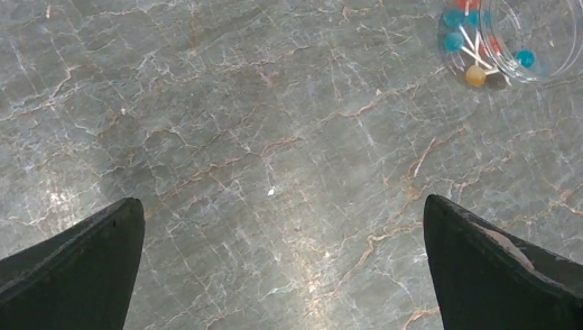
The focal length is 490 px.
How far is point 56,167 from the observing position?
0.928 feet

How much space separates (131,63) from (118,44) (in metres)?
0.01

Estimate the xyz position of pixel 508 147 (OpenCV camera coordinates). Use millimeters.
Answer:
(170, -14, 381)

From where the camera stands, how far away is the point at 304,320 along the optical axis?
0.33 m

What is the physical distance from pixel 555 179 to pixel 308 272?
0.22 meters

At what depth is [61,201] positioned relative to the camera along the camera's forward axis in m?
0.28

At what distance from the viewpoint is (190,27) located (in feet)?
1.01

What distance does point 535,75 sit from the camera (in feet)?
1.26

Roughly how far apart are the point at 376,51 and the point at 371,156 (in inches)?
2.99

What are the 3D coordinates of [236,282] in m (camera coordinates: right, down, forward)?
(-0.036, 0.075, 0.315)

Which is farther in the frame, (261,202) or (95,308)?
(261,202)

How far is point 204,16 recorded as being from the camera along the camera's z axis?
31.0 cm

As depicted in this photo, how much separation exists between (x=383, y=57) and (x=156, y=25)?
0.16 meters

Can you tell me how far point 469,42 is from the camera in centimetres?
36.7

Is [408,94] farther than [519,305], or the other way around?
[408,94]

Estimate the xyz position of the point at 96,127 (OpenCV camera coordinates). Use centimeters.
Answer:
(-11.7, -2.3, 28.9)

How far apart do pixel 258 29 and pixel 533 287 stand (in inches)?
10.61

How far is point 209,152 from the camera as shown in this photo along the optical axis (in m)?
0.31

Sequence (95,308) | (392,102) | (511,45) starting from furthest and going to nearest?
(511,45) → (392,102) → (95,308)

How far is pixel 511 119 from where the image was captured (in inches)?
15.07

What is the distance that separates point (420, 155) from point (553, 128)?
0.13 meters

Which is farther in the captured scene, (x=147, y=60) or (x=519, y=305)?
(x=147, y=60)

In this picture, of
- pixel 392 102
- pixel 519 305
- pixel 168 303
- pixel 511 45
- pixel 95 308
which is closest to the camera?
pixel 519 305
